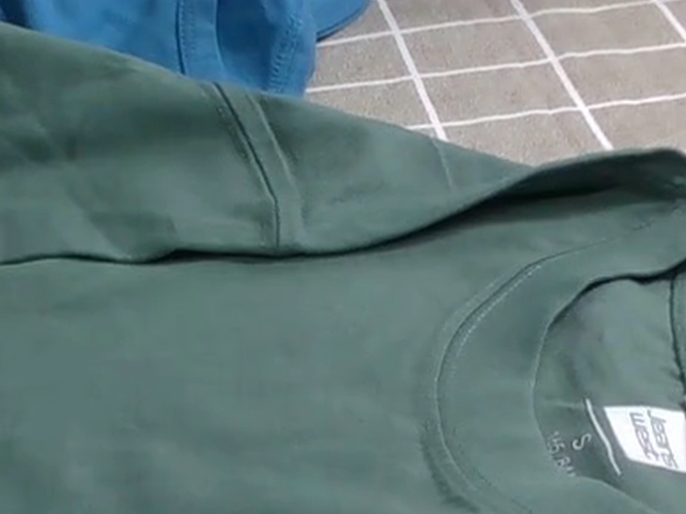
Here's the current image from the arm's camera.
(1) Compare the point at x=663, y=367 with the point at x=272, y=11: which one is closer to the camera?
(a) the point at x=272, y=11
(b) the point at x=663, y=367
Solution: b
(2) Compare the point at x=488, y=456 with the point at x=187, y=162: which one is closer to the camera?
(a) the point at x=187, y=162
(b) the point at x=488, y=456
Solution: b
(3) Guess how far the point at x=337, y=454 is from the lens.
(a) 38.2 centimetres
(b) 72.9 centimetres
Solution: a
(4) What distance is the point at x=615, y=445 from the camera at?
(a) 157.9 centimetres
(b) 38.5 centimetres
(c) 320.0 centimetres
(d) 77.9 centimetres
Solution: b
